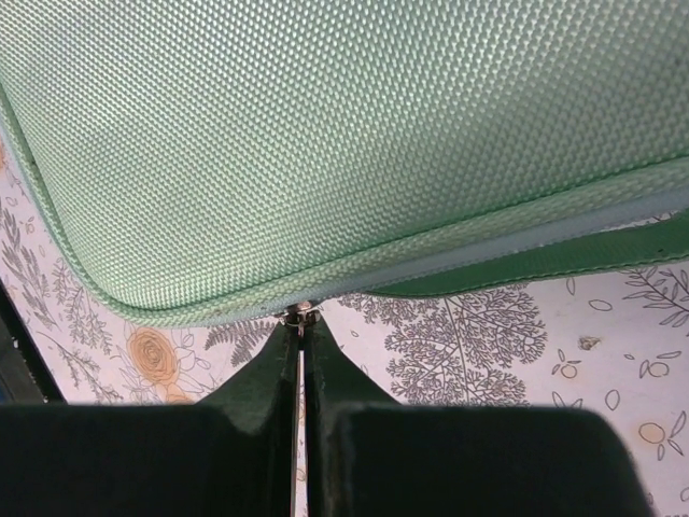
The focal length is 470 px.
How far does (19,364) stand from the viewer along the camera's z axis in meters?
0.34

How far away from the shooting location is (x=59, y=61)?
11.3cm

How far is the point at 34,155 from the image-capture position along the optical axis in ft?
0.41

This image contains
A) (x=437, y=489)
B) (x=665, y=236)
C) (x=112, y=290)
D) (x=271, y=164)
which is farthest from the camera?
(x=665, y=236)

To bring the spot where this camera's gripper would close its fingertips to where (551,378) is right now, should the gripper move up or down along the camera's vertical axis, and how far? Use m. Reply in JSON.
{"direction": "down", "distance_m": 0.028}

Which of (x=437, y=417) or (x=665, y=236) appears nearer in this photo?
(x=437, y=417)

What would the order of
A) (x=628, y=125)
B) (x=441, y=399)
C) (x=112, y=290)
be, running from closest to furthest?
(x=628, y=125) → (x=112, y=290) → (x=441, y=399)

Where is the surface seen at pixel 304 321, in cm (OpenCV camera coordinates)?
(-1.1, 1.7, 12.8)

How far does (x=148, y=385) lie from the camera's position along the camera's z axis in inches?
11.35

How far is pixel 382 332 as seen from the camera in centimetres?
21.5

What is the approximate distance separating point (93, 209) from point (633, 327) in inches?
7.29

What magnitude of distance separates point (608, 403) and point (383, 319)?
92 millimetres

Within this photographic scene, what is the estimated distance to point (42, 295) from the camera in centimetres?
30.6

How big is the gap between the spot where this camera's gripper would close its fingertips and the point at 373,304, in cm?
6.9

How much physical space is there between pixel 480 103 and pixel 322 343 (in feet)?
0.20

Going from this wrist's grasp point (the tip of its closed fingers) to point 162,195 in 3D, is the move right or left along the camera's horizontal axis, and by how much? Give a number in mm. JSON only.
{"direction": "left", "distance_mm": 32}

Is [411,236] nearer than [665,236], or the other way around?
[411,236]

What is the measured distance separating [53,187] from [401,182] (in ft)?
0.33

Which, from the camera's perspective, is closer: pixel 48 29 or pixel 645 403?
pixel 48 29

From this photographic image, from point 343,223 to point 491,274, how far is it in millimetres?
104

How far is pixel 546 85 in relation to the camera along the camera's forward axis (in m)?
0.09

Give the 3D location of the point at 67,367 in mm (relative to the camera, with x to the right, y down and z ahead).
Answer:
(-200, 79, 317)

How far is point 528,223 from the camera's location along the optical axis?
90 mm

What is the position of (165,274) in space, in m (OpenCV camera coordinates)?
(-0.048, 0.004, 0.119)

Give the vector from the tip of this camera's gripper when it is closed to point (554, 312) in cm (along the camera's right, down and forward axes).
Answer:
(9.4, 0.1, 3.6)

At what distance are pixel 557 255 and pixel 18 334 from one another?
36.9cm

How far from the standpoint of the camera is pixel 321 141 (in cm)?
9.8
